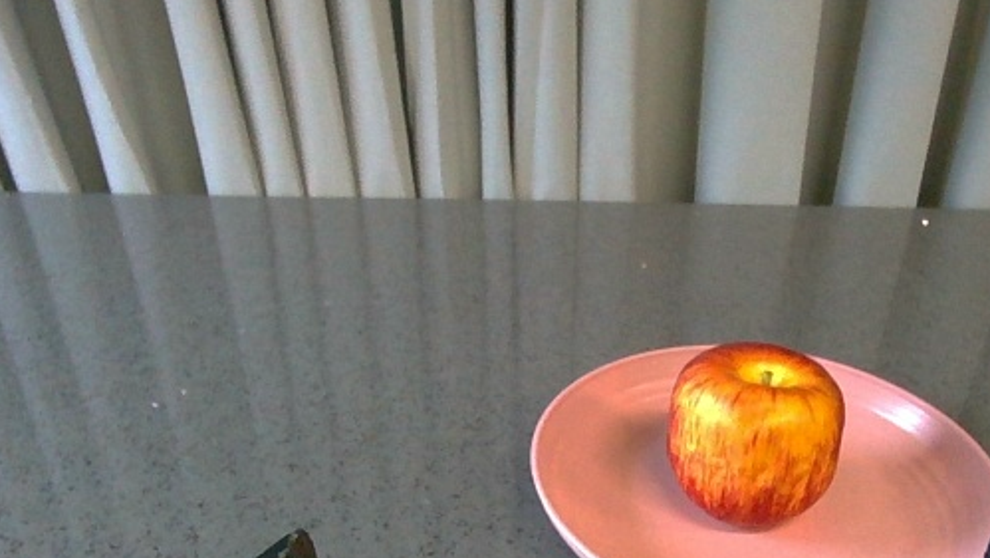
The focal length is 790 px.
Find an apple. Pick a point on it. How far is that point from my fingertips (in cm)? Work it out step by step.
Where the fingertips would meet: pixel (636, 541), depth ≈ 10.2 cm
Apple: pixel (754, 408), depth ≈ 29.5 cm
Forward = object depth - fingertip depth = 29.5 - 10.2 = 19.3 cm
Right of the fingertips ≈ 6.1 cm
Down from the fingertips ≈ -0.9 cm
Total distance = √(forward² + right² + down²) = √(19.3² + 6.1² + (-0.9)²) = 20.3 cm
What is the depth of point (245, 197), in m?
0.718
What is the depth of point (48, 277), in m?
0.560
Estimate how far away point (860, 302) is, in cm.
54.4
